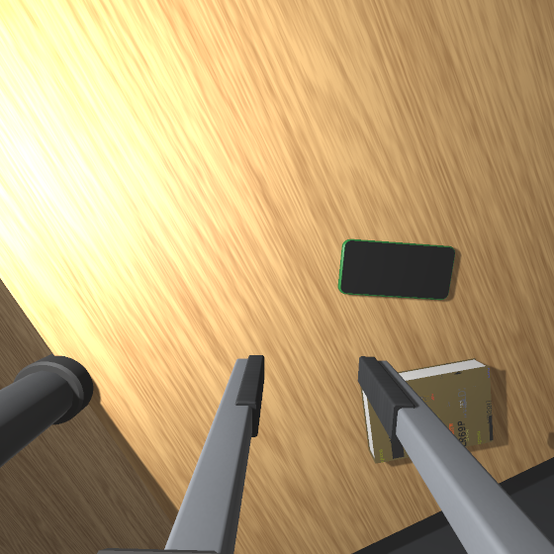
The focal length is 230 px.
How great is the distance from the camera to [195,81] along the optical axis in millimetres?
276

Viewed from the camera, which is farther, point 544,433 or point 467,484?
point 544,433

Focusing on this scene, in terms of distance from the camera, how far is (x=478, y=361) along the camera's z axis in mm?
338

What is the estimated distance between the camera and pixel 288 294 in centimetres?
31.4

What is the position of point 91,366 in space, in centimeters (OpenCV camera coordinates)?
(-25.6, 12.3, 31.6)

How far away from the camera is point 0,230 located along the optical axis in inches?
11.39

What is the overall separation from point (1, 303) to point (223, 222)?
163.5cm

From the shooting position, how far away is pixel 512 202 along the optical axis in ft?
1.016

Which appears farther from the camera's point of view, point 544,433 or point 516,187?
point 544,433

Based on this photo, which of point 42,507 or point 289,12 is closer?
point 289,12

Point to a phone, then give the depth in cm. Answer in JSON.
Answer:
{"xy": [396, 269], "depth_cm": 30.7}

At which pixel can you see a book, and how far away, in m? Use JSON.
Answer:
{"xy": [448, 399], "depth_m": 0.319}

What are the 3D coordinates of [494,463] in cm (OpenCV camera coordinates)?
(34.2, 29.4, 36.1)

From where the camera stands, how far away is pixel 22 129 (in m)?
0.276

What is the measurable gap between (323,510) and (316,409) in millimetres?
175

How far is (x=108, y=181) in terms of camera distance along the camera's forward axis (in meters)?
0.287

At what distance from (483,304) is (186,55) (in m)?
0.505

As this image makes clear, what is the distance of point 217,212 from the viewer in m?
0.297

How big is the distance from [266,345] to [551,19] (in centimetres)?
54.5
